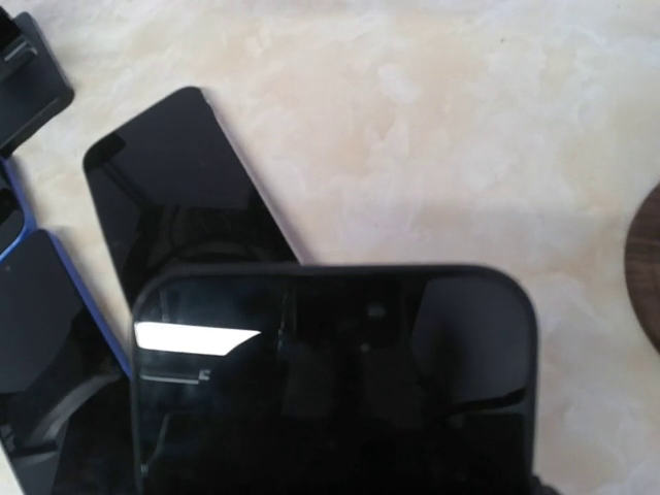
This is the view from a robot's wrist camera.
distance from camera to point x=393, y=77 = 0.23 metres
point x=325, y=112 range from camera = 0.23 metres
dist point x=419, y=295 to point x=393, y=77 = 0.17 metres
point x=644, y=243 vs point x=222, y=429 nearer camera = Point x=222, y=429
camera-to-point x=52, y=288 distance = 0.22 metres
